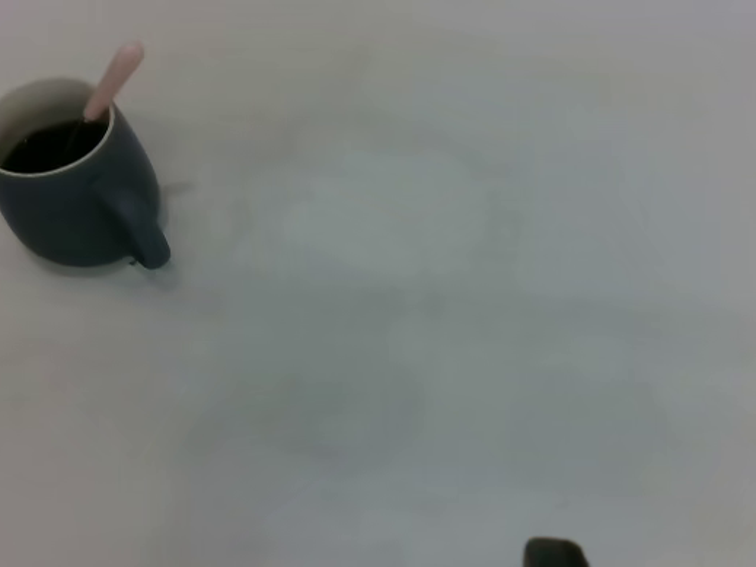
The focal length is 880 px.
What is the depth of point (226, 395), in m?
0.54
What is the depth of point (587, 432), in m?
0.54
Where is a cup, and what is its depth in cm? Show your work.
Pixel: (70, 204)
Edge pixels: (4, 219), (143, 149)
Size in pixels = √((143 - 4)² + (219 - 149)²) = 156 px
Actual size ≈ 9.5 cm
Depth = focal length × actual size / size in pixels = 880 × 9.5 / 156 = 53.6 cm
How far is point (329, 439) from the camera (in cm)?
52.8
